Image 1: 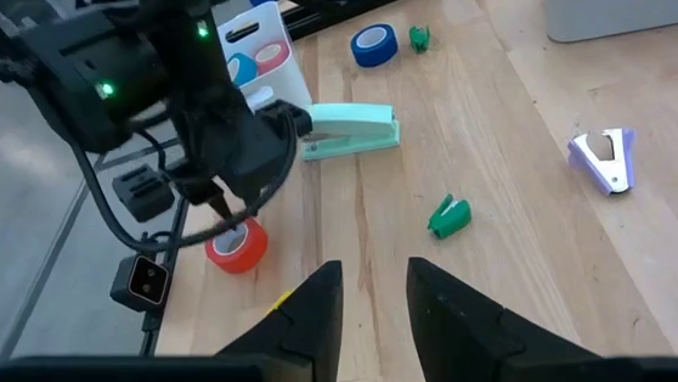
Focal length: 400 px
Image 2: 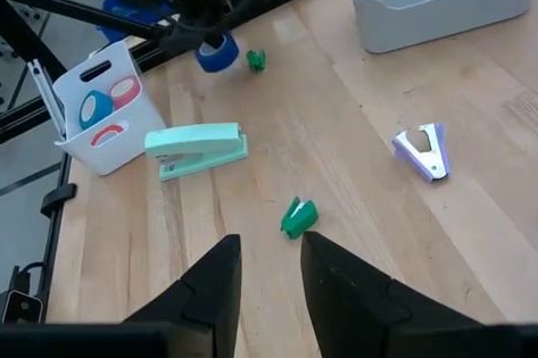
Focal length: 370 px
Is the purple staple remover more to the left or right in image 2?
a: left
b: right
b
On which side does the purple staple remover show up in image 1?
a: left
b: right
b
